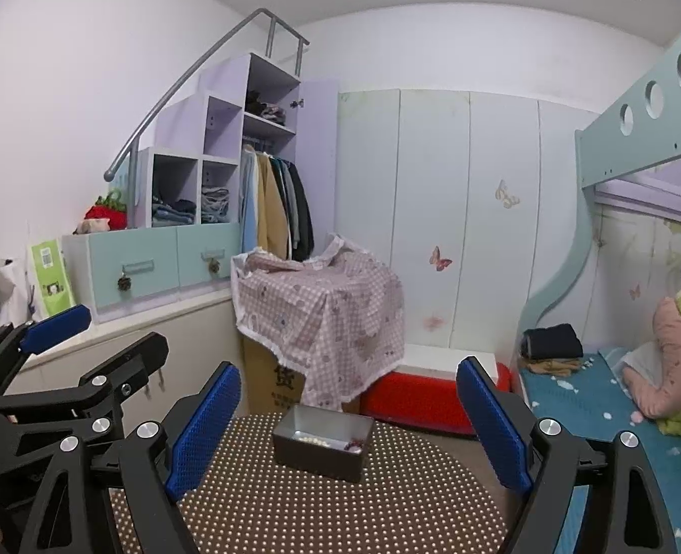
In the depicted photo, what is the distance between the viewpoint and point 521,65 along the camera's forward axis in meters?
1.26

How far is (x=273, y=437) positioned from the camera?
428 mm

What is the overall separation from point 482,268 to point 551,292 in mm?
423

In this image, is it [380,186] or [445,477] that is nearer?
[445,477]

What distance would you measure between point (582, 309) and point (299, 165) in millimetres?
1855

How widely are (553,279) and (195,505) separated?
1.75 meters

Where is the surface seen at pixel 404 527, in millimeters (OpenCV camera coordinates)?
(85, 335, 312)

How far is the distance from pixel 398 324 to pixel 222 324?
883mm

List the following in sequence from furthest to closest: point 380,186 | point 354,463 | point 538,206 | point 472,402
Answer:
point 380,186
point 538,206
point 354,463
point 472,402

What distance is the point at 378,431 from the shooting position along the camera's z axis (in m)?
0.54

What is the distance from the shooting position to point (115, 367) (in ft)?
0.35

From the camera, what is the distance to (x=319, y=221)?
1.81m

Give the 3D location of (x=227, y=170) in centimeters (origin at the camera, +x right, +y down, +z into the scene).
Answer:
(-54.4, -51.7, 137.7)

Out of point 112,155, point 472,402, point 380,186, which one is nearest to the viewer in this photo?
point 472,402

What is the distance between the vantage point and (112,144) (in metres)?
1.02

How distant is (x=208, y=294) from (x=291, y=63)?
167.6 centimetres

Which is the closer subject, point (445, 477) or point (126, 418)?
point (445, 477)

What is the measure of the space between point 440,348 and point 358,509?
145.2 cm

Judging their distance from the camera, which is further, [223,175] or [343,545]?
[223,175]

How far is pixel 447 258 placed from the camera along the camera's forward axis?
5.373ft

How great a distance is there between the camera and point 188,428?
75 mm

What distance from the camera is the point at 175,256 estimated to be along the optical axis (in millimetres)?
1087

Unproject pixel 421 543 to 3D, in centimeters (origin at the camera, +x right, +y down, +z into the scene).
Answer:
(10.3, 34.1, 28.0)
